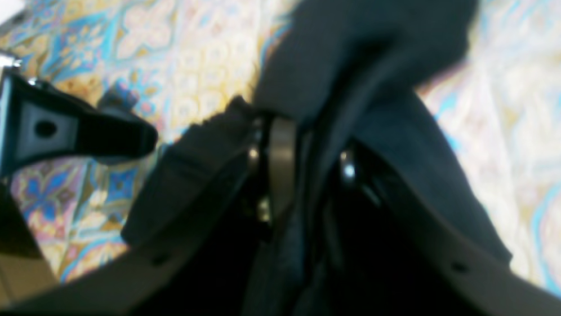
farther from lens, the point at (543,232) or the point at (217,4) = point at (217,4)
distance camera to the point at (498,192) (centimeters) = 18.3
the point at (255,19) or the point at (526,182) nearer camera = point at (526,182)
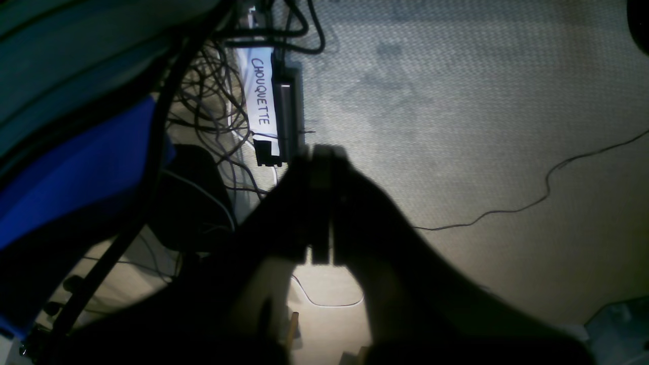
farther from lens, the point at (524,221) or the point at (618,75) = point at (524,221)
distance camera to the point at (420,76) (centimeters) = 64.5
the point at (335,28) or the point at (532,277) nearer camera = point at (335,28)
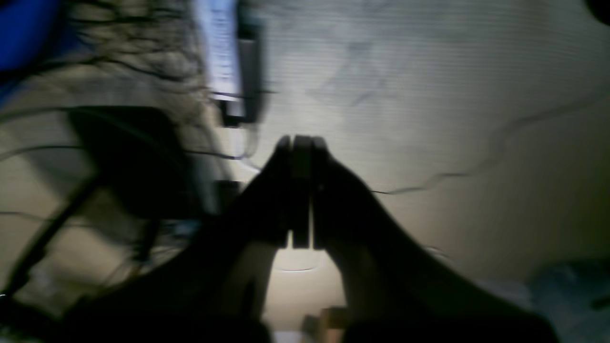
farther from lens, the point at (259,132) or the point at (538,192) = point at (538,192)
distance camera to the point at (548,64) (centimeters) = 65.2
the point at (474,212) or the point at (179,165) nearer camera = point at (179,165)
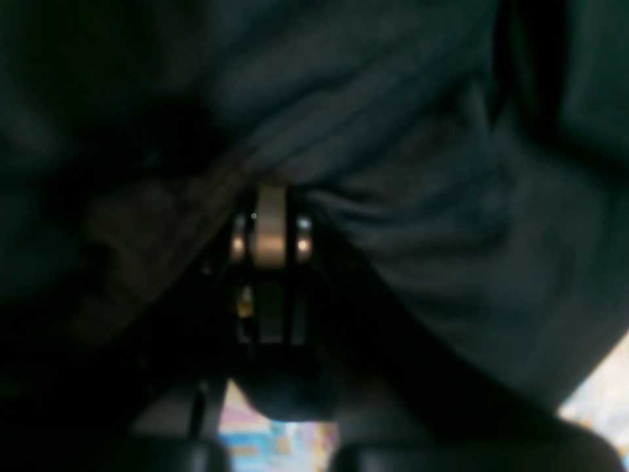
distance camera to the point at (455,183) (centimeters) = 12.3
